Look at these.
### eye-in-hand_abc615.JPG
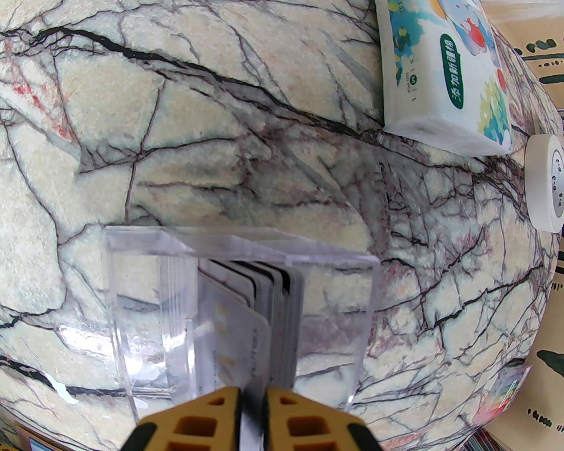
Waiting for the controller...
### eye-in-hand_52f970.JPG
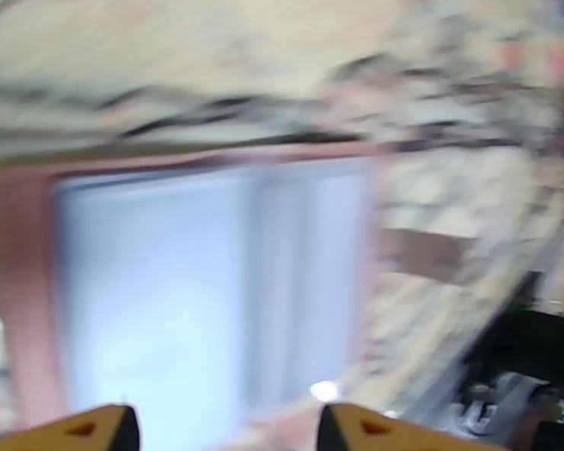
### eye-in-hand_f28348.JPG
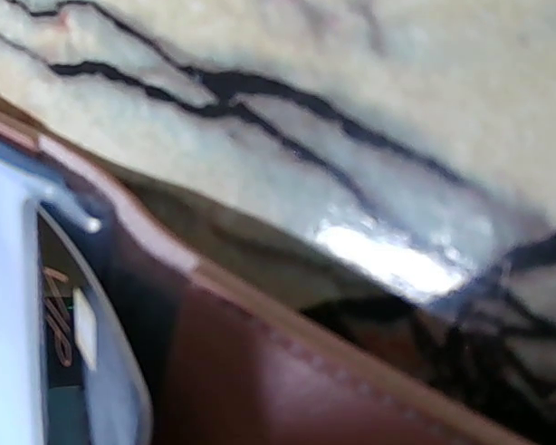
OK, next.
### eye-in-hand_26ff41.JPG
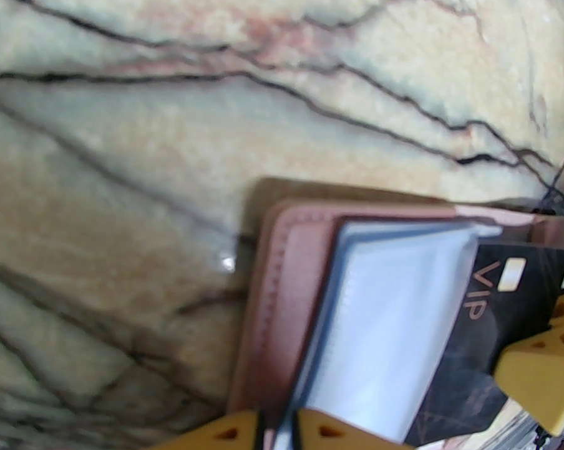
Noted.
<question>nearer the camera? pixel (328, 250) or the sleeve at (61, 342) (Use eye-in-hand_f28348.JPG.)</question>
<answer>pixel (328, 250)</answer>
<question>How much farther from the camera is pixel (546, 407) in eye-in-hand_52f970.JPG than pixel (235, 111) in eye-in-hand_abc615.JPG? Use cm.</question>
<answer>57.0 cm</answer>
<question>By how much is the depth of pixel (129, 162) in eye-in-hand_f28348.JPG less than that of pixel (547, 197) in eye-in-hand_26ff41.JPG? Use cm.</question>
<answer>5.6 cm</answer>
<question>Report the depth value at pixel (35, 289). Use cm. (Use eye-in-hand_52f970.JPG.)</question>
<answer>about 11.7 cm</answer>
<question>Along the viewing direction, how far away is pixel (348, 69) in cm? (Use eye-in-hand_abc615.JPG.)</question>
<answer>about 15.6 cm</answer>
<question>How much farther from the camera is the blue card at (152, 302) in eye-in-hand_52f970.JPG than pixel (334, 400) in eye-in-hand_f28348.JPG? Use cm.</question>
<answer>7.3 cm</answer>
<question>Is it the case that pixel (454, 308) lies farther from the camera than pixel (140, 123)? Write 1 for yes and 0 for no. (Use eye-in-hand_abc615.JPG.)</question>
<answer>1</answer>
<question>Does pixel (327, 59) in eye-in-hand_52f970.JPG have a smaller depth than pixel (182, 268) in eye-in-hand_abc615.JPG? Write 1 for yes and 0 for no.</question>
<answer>0</answer>
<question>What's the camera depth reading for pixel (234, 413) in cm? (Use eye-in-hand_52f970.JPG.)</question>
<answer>about 17.1 cm</answer>
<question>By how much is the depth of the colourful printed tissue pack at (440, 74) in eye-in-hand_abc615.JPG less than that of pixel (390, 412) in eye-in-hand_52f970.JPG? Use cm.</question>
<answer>18.0 cm</answer>
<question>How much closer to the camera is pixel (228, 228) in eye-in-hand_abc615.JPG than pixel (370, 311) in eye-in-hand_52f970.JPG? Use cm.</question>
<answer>8.7 cm</answer>
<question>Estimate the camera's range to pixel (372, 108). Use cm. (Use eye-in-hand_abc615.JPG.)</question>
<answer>about 16.2 cm</answer>
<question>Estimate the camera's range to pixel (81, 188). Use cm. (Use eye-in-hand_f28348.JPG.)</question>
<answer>about 9.0 cm</answer>
